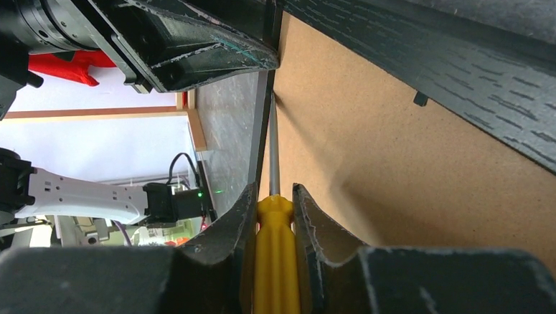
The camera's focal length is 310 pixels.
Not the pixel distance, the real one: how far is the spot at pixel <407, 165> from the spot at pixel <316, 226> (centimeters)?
The distance is about 3.9 cm.

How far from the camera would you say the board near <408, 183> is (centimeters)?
Roughly 10.5 cm.

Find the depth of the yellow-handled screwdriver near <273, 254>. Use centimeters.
Looks like 10.2 cm.

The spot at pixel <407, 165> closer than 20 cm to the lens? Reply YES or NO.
YES

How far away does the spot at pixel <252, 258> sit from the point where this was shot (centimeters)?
About 8.3 cm.

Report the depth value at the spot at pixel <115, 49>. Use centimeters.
Close to 18.9 cm.

